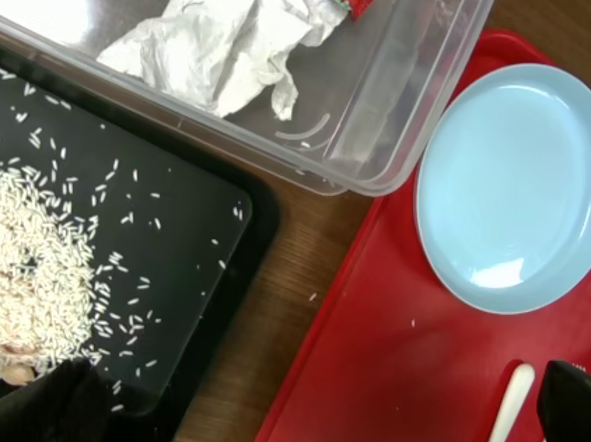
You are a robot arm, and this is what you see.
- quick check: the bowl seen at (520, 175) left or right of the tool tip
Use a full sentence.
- In this image, the bowl seen at (520, 175) sits on the gripper's right.
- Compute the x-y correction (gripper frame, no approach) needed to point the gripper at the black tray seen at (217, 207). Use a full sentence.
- Aligning the claw with the black tray seen at (217, 207) in the gripper's frame takes 6.7 centimeters to the left and 4.6 centimeters down.
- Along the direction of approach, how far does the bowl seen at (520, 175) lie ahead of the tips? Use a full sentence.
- The approach-axis offset between the TCP and the bowl seen at (520, 175) is 26.4 centimeters.
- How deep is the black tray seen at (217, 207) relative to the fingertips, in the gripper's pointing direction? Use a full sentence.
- Moving straight along its axis, the tool tip reaches the level of the black tray seen at (217, 207) after 19.3 centimeters.
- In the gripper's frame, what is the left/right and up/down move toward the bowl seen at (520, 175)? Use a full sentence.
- To center the bowl seen at (520, 175) on the tool axis, the gripper moves 15.4 centimeters to the right and 4.9 centimeters down.
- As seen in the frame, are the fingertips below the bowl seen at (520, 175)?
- Yes.
